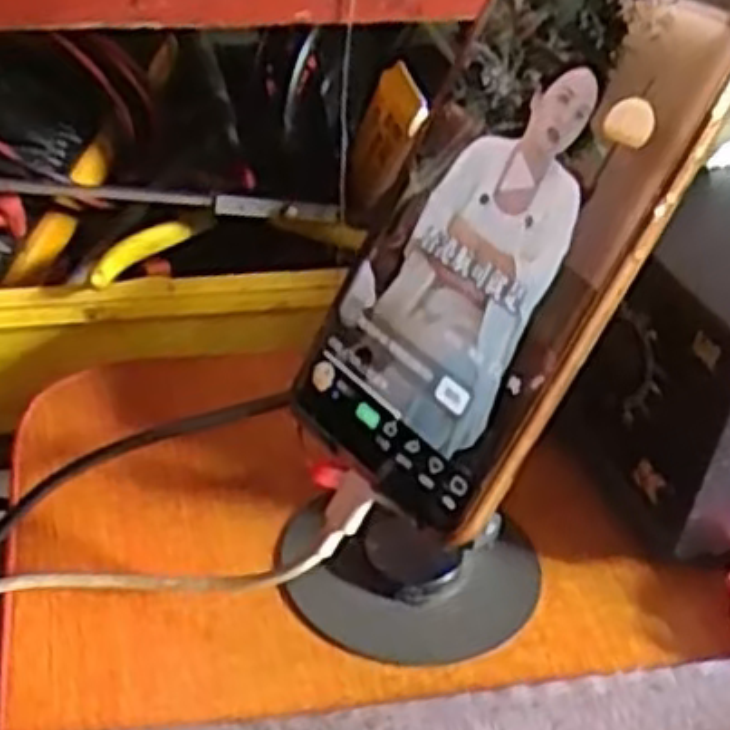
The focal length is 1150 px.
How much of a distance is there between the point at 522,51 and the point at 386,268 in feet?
0.218

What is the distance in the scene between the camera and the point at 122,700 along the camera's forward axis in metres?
0.325

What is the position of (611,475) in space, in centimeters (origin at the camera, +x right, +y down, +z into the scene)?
(9.6, 4.3, 45.1)

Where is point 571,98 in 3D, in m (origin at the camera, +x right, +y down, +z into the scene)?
(0.051, -0.065, 0.290)

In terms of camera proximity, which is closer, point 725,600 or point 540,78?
point 540,78

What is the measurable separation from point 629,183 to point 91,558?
0.202 metres

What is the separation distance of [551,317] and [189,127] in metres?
0.353

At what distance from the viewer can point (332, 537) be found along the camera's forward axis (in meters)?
0.326

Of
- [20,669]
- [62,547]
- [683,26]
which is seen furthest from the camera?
[62,547]

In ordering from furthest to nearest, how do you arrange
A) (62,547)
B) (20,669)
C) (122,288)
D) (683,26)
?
(122,288)
(62,547)
(20,669)
(683,26)

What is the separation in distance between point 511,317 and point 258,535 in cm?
12.9

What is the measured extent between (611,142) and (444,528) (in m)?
0.105

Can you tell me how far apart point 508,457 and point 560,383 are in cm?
2.3

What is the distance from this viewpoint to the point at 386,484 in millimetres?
314

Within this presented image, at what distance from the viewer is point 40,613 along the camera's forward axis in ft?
1.134

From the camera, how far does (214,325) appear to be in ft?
1.581

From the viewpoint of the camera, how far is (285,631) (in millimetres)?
341

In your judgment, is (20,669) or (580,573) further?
(580,573)

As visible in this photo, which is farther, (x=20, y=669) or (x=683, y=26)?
(x=20, y=669)

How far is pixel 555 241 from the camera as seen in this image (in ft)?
0.943

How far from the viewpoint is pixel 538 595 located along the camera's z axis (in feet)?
1.192

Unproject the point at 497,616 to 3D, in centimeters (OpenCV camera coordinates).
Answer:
(4.1, 7.8, 35.4)

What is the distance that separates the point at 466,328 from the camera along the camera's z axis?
0.303m
